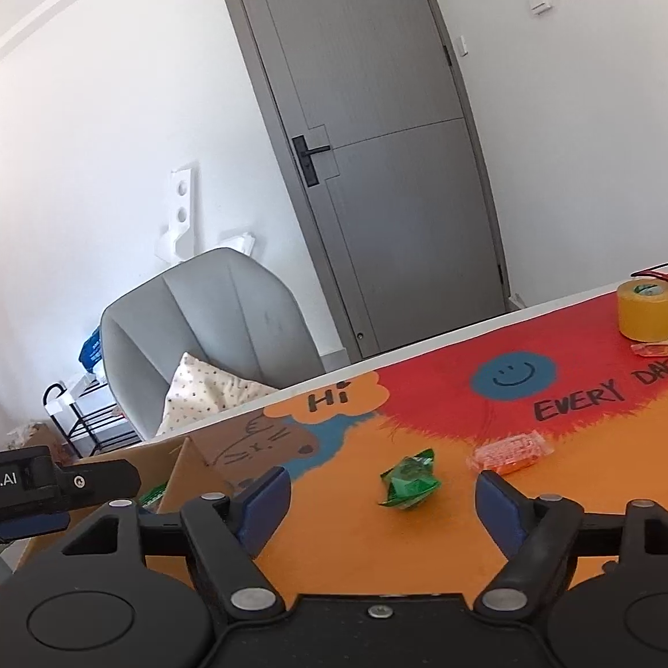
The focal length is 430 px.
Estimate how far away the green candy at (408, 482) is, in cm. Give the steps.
True size: about 3.8 cm
Edges: (401, 460), (416, 505)
Size in the image = sqrt((416 - 401)^2 + (505 - 460)^2) = 47 px
Depth = focal length * true size / size in the image = 430 * 3.8 / 47 = 34.8 cm
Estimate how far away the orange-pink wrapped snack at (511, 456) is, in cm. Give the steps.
True size: about 2.8 cm
Edges: (505, 437), (516, 470)
Size in the image = sqrt((516 - 505)^2 + (470 - 437)^2) = 35 px
Depth = focal length * true size / size in the image = 430 * 2.8 / 35 = 34.4 cm
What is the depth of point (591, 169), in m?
0.98
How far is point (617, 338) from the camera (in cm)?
44.7
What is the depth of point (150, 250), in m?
1.71
